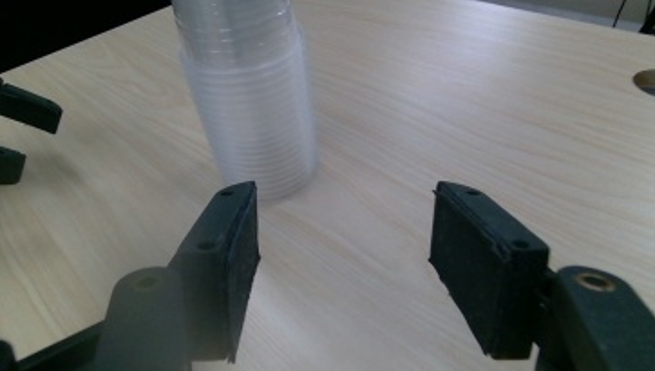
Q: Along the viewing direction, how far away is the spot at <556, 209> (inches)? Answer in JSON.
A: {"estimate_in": 9.5}
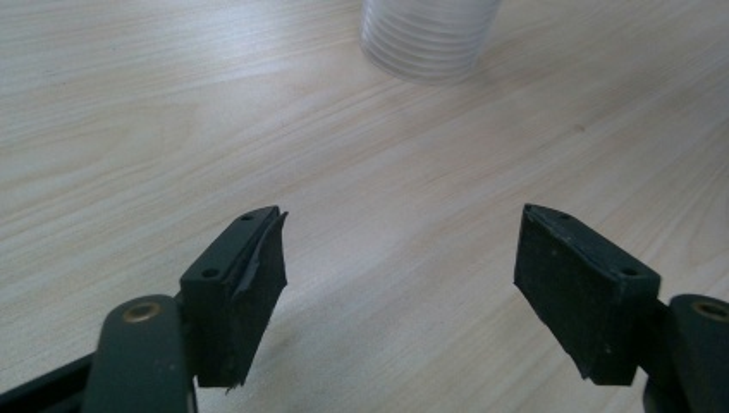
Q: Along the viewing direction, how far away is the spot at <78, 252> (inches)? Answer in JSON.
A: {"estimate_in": 5.1}
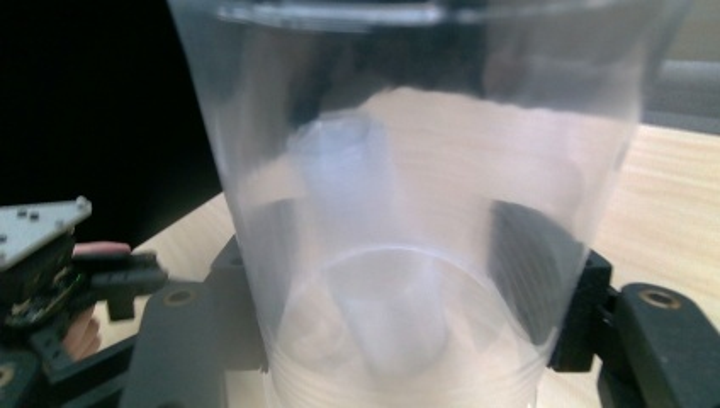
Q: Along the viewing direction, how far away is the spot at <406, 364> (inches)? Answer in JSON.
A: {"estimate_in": 2.6}
